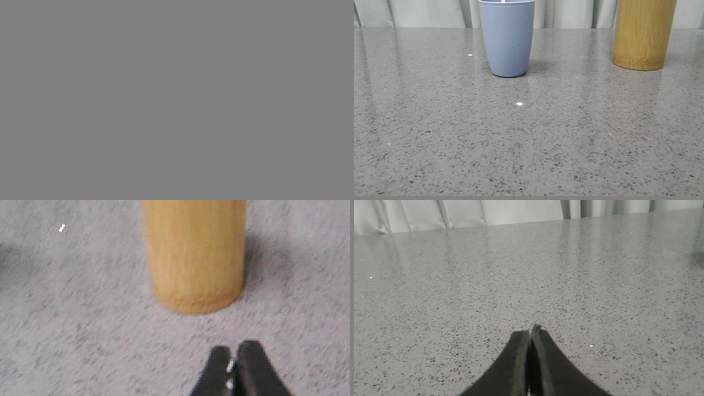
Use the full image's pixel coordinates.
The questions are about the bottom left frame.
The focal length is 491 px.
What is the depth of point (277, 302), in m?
0.396
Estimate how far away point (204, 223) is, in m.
0.335
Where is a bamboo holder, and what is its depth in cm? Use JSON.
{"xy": [193, 210], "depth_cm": 32.8}
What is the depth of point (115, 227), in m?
0.481
